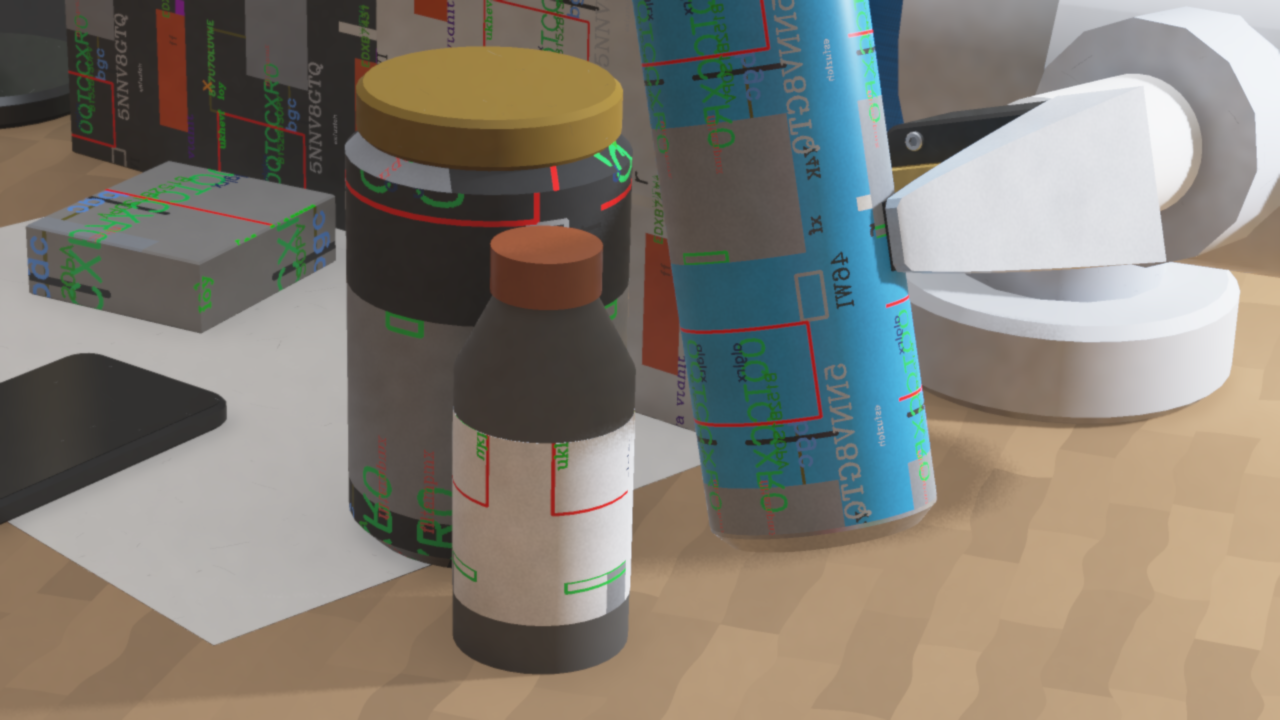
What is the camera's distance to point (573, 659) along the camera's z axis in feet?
2.657

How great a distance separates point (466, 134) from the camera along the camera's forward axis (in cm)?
81.4

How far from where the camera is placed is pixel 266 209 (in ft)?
3.531

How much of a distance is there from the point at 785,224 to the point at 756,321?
2.3 centimetres

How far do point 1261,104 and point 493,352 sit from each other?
23.0 centimetres

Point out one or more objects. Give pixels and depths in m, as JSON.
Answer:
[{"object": "box", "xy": [181, 245], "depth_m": 1.039}]

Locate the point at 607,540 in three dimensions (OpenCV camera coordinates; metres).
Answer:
(-0.009, 0.049, 0.803)

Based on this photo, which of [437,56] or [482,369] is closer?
[482,369]

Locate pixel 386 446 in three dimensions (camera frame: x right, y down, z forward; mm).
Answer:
(-74, 25, 857)

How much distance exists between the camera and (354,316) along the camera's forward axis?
2.810 feet

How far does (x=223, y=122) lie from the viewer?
3.796 ft

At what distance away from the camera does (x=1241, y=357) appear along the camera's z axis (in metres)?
1.041

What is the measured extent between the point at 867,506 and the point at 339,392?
36.1 centimetres

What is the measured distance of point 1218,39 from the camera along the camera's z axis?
83.8 cm

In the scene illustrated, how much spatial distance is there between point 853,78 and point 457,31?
34.3 cm

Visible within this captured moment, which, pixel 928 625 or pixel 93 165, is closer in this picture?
pixel 928 625

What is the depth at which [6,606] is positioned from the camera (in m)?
0.838

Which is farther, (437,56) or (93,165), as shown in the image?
(93,165)
